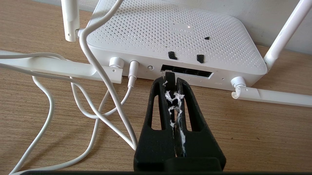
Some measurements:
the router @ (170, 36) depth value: 7.0 in
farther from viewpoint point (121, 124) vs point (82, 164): Point (121, 124)
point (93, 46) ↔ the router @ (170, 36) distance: 3.3 in
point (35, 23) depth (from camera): 8.1 in
